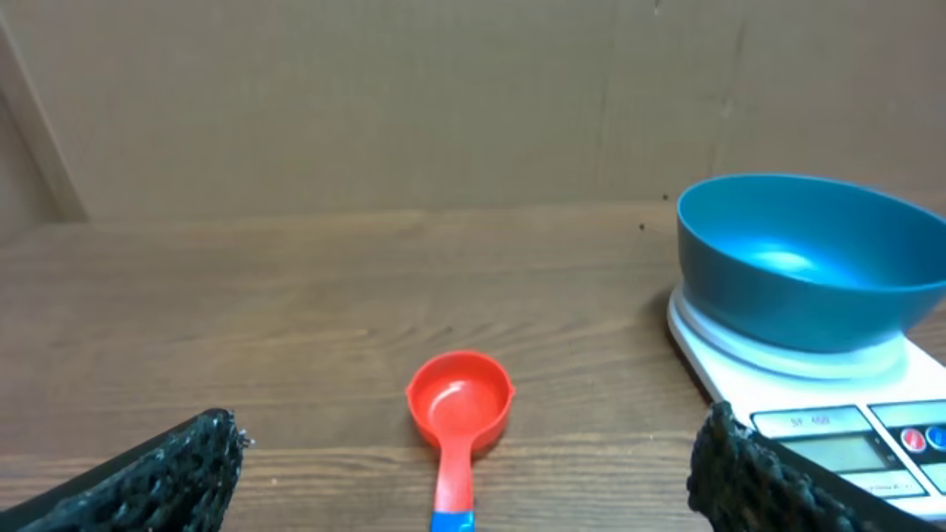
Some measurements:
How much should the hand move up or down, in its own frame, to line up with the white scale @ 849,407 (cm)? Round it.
13 cm down
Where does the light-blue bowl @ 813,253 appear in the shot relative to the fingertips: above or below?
above
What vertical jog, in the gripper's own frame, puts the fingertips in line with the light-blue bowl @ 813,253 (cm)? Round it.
9 cm down
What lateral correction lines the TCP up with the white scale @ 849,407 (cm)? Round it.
23 cm right
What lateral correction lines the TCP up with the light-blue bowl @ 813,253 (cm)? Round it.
27 cm right
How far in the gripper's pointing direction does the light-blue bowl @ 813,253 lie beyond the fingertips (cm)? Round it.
around 28 cm
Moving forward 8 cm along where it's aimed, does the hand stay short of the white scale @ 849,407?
yes
